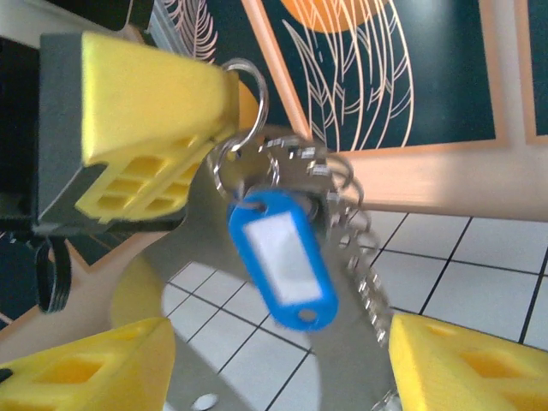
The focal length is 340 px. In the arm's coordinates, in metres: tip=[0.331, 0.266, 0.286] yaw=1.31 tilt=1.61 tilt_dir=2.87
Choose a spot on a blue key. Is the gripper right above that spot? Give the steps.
Blue key: at (271, 231)
Spot straight below the gripper: below the picture
Gap right in the picture ≈ 0.008 m
Gap up in the picture ≈ 0.007 m
Picture right, in the arm's axes = (cos(yaw), sin(yaw)) = (cos(1.31), sin(1.31)) = (0.258, 0.966)
Picture up, in the arm's axes = (-sin(yaw), cos(yaw)) = (-0.966, 0.258)
Move = gap right × picture right + gap up × picture up = 0.008 × (0.258, 0.966) + 0.007 × (-0.966, 0.258) = (-0.005, 0.010) m
Target = tip + move = (0.331, 0.266) + (-0.005, 0.010) = (0.326, 0.276) m
Length of the move = √((-0.005)² + 0.010²) = 0.011 m
Lined up (within 0.02 m)? 0.011 < 0.02, so yes
